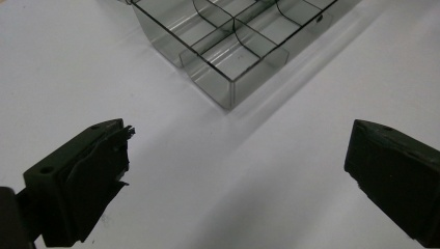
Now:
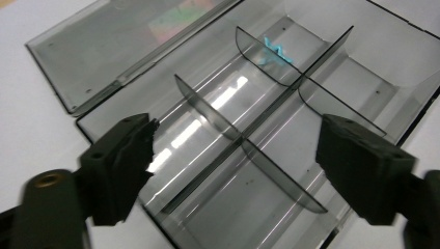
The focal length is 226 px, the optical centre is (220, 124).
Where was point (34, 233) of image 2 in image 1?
on the gripper
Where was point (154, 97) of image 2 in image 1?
[176, 14]
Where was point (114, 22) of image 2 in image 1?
out of view
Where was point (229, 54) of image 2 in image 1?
out of view
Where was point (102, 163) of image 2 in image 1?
on the gripper
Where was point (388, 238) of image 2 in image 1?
[336, 87]
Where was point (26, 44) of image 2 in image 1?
out of view
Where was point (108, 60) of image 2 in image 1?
out of view
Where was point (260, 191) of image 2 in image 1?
[248, 62]
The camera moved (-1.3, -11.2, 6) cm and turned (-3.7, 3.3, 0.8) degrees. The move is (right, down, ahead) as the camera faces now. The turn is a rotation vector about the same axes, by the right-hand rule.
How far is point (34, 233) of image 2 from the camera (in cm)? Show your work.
Same point in image 1: it moves with the camera, so can't triangulate
Estimated depth ≈ 4.0 cm
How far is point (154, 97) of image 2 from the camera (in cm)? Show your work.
Same point in image 1: (176, 14)
Lens distortion: small
With the camera's turn undone = (176, 14) rotated by (3.7, -3.3, -0.8) degrees = (159, -6)
Disparity in y = -6 - 97 = -103 px
Pixels from centre = -6 - 124 = -130 px
Depth = (focal length * move down - pixels from centre * move ahead) / disparity = (226 * (-11.2) - (-130) * 6) / (-103) = (-2531.2 - (-780)) / (-103) = -1751.2 / (-103) = 17.0 cm
